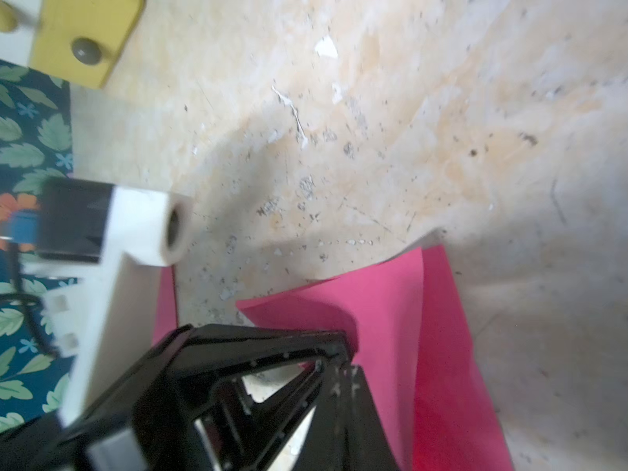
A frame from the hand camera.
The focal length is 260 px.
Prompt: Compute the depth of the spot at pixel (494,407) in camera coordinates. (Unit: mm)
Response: 102 mm

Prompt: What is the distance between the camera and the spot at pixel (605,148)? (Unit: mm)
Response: 80 mm

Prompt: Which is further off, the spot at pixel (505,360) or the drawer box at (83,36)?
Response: the drawer box at (83,36)

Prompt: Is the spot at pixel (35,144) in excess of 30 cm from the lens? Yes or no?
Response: yes

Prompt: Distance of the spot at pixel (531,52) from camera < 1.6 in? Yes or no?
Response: no

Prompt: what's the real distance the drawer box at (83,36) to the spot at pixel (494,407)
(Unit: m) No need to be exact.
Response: 0.54 m

